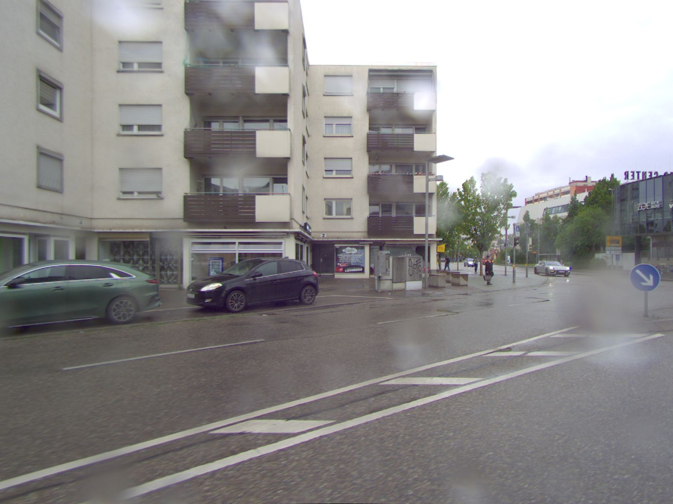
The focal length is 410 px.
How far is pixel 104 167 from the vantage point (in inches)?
743

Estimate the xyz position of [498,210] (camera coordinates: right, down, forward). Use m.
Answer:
(14.31, -3.52, 36.32)

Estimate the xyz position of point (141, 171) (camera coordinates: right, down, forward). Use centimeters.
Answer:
(-886, -351, 1897)

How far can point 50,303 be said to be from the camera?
28.5ft

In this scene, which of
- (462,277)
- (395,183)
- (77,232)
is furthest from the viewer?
(395,183)

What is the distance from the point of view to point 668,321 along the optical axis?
849cm

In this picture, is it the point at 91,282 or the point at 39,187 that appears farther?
the point at 39,187

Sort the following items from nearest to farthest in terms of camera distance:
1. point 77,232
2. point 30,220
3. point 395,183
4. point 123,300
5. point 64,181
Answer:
point 123,300
point 30,220
point 64,181
point 77,232
point 395,183

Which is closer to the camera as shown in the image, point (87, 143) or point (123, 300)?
point (123, 300)

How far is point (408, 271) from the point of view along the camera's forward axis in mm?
19172

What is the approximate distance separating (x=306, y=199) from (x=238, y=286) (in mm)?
17465

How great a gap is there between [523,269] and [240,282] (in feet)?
98.6

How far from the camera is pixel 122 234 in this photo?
1886 centimetres

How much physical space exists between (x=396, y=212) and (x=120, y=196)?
73.1 ft

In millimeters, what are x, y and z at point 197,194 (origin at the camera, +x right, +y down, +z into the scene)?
(-6174, -2443, 18517)

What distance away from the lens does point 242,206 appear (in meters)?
18.5

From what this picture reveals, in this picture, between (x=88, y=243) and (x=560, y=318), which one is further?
(x=88, y=243)

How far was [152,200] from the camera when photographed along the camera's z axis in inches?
742

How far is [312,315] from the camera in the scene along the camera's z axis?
10.3 meters

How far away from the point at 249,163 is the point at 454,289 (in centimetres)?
1133

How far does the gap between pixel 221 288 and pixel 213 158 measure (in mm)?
10144

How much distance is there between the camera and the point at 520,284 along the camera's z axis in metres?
20.9

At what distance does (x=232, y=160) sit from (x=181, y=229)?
396 cm
